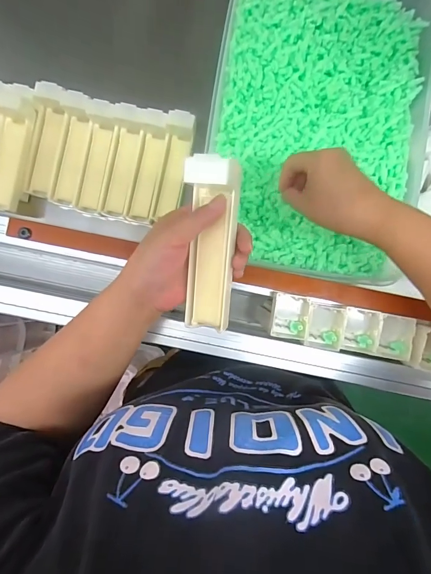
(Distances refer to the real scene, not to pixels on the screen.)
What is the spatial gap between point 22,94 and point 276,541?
0.54 metres

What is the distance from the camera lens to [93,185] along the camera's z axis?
483 millimetres

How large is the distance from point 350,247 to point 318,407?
21.5cm

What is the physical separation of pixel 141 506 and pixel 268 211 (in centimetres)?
35.5

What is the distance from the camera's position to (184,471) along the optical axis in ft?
0.71

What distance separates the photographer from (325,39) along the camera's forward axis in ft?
1.40

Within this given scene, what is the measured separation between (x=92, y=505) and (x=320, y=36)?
1.694 feet

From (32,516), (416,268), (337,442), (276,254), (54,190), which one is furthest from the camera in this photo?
(54,190)

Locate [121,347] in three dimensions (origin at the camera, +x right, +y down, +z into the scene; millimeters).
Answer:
(-83, 54, 313)

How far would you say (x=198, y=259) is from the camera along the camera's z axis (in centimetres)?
30.2

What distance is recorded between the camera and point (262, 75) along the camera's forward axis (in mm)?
424

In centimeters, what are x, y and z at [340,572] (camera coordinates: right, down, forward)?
(6.1, 13.9, 17.2)

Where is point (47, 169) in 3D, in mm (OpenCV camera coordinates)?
(-231, -162, 486)

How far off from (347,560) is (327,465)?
52 mm

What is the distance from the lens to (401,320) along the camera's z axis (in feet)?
1.19

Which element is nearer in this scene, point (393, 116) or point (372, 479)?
point (372, 479)

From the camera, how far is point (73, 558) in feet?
0.55

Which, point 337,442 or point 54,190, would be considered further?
point 54,190

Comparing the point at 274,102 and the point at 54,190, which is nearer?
the point at 274,102

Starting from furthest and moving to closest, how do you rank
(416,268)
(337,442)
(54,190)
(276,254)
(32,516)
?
(54,190) → (276,254) → (416,268) → (337,442) → (32,516)

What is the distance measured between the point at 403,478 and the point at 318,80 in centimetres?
43.0

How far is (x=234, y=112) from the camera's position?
438mm

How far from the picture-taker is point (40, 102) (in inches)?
18.62
